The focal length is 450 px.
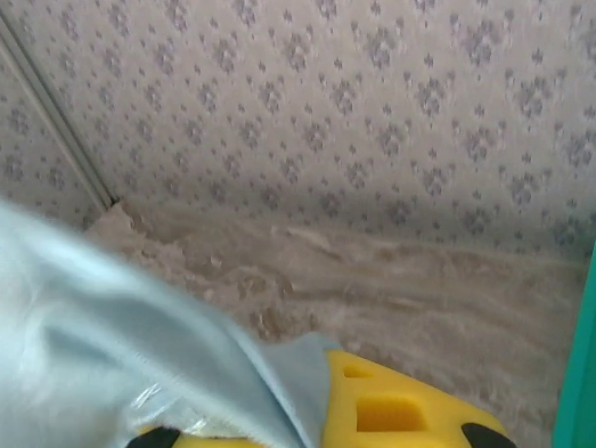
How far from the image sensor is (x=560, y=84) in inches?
18.30

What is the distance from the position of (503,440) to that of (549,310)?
556 millimetres

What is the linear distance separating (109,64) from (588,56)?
690 mm

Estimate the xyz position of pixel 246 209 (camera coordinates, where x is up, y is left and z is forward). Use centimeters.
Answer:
(2.8, 9.5, 83.6)

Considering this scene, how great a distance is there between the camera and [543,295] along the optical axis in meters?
0.553

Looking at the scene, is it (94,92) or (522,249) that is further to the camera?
(94,92)

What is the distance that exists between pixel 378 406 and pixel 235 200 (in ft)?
2.543

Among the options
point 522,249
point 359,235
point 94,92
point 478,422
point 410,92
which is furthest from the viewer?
point 94,92

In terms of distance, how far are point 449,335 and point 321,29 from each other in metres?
0.409

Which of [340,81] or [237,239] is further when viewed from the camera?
[237,239]

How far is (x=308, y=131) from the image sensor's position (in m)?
0.656

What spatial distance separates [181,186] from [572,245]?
0.674 m

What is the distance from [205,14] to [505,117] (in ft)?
1.358

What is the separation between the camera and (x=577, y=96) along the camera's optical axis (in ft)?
1.527

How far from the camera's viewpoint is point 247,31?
1.926 feet

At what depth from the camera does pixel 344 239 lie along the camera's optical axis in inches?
28.09

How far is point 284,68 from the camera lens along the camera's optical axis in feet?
1.974

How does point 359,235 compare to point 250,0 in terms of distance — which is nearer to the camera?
point 250,0

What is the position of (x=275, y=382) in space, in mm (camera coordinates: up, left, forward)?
(-24, 3, 67)

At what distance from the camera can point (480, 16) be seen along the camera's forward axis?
0.455 m

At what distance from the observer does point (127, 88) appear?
76.0 cm

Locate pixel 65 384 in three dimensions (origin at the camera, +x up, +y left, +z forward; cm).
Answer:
(-2.8, 4.1, 8.0)

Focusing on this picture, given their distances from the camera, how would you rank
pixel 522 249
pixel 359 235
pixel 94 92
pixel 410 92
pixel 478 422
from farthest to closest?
1. pixel 94 92
2. pixel 359 235
3. pixel 522 249
4. pixel 410 92
5. pixel 478 422
